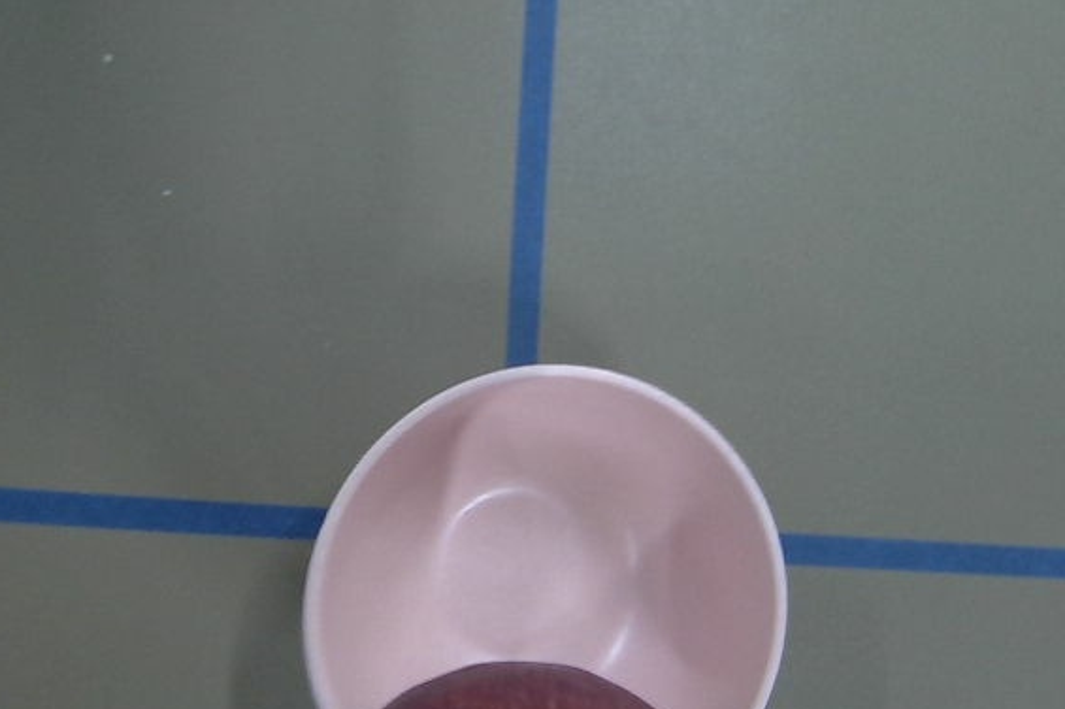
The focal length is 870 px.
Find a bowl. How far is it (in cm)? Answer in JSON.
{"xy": [551, 511], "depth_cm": 25.9}
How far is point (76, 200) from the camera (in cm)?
26.2
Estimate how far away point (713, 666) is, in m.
0.232
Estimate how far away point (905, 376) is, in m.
0.288
